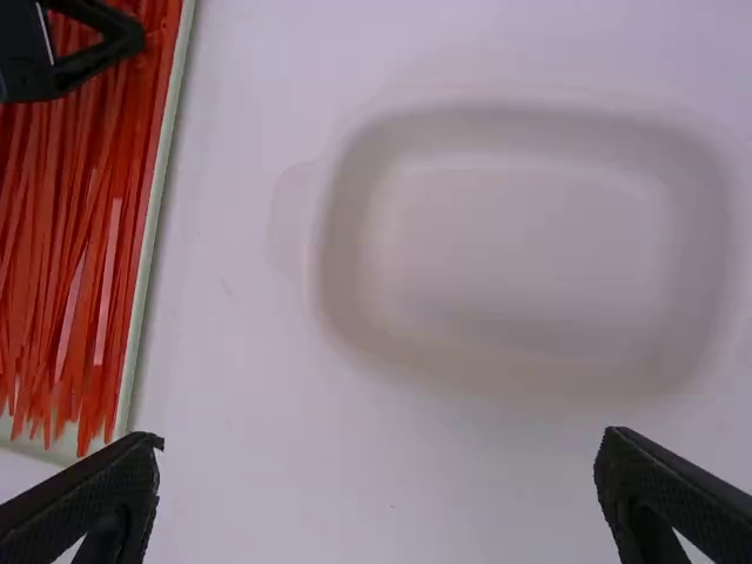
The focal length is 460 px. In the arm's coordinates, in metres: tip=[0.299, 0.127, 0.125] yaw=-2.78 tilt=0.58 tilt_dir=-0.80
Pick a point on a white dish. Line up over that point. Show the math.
White dish: pixel (521, 241)
Where the gripper would land: (456, 373)
Gap right in the image ≈ 0.035 m
Gap up in the image ≈ 0.070 m
Image right, in the arm's axes = (cos(yaw), sin(yaw)) = (cos(-2.78), sin(-2.78)) = (-0.935, -0.354)
Image up, in the arm's axes = (-sin(yaw), cos(yaw)) = (0.354, -0.935)
Move = gap right × image right + gap up × image up = 0.035 × (-0.935, -0.354) + 0.070 × (0.354, -0.935) = (-0.008, -0.078) m
New position = tip + move = (0.299, 0.127) + (-0.008, -0.078) = (0.291, 0.049) m
Length of the move = √((-0.008)² + (-0.078)²) = 0.078 m
Lined up already (within 0.02 m)? 0.078 ≥ 0.02, so no
